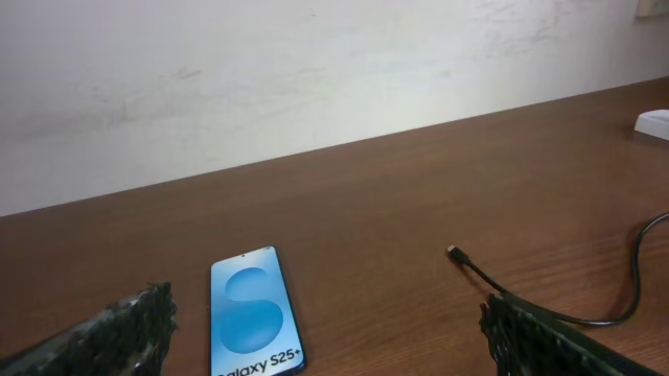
Centering the claw on the phone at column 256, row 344 means moving it 7 cm left and 17 cm down.
The estimated depth of the phone from the camera is 28 cm.
